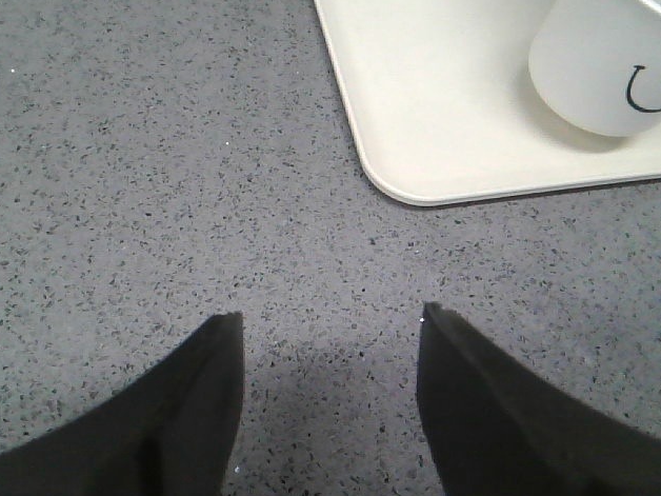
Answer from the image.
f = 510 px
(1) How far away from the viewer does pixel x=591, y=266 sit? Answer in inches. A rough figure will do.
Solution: 11 inches
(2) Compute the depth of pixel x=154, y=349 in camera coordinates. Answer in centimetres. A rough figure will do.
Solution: 23 centimetres
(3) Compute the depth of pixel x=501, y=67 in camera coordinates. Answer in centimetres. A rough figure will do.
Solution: 34 centimetres
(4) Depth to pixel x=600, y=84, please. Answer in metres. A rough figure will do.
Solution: 0.26 metres
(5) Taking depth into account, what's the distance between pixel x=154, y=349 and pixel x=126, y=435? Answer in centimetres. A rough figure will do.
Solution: 17 centimetres
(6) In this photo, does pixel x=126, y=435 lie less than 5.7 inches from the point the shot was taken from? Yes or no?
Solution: yes
